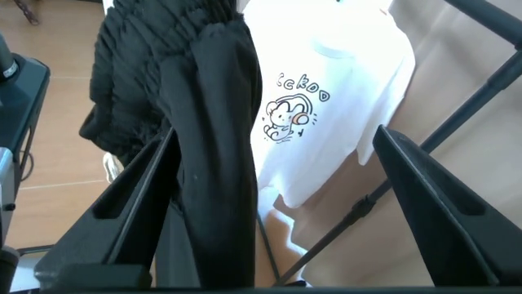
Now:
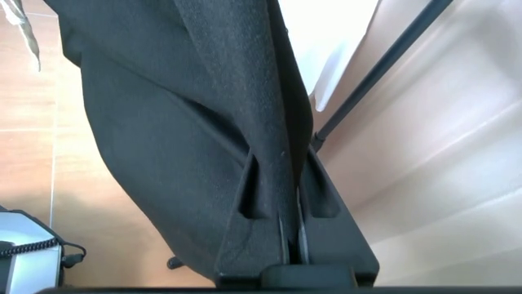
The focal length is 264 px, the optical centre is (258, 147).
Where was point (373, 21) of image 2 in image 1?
[410, 86]
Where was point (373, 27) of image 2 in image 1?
[410, 92]
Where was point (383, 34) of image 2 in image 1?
[421, 98]
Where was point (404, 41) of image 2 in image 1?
[446, 129]
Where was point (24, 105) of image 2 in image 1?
[92, 159]
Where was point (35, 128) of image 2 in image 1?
[101, 179]
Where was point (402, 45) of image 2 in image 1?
[445, 132]
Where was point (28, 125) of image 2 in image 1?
[96, 177]
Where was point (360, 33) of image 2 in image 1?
[399, 97]
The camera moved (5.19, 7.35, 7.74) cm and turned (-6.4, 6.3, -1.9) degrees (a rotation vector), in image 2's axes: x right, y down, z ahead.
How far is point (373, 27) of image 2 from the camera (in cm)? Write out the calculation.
Match in image 1: (410, 92)
Lens distortion: small
Without the rotation = (410, 92) rotated by (6.4, -6.3, 1.9) degrees = (379, 69)
Disparity in y = 69 - 27 = 42 px
Pixels from centre = 69 - 147 = -78 px
Depth = (focal length * move down - pixels from centre * move ahead) / disparity = (264 * 7.35 - (-78) * 7.74) / 42 = (1940.4 - (-603.72)) / 42 = 2544.12 / 42 = 60.6 cm
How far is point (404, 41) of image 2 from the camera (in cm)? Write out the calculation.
Match in image 1: (446, 129)
Lens distortion: small
Without the rotation = (446, 129) rotated by (6.4, -6.3, 1.9) degrees = (408, 107)
Disparity in y = 107 - 41 = 66 px
Pixels from centre = 107 - 147 = -40 px
Depth = (focal length * move down - pixels from centre * move ahead) / disparity = (264 * 7.35 - (-40) * 7.74) / 66 = (1940.4 - (-309.6)) / 66 = 2250 / 66 = 34.1 cm
